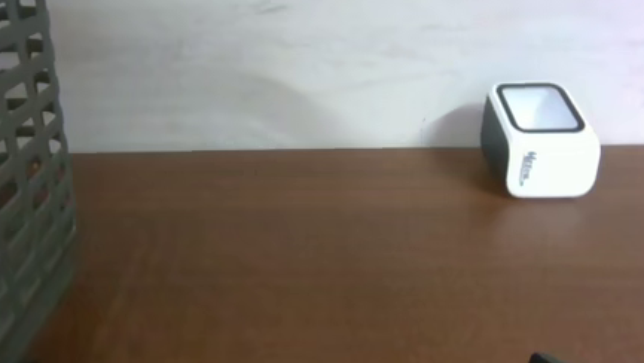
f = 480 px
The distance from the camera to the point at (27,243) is 0.299 m.
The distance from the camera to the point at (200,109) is 0.617 m.
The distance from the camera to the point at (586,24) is 0.583 m.
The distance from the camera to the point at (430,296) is 0.377 m.
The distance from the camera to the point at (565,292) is 0.383 m.
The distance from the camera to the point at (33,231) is 0.307 m.
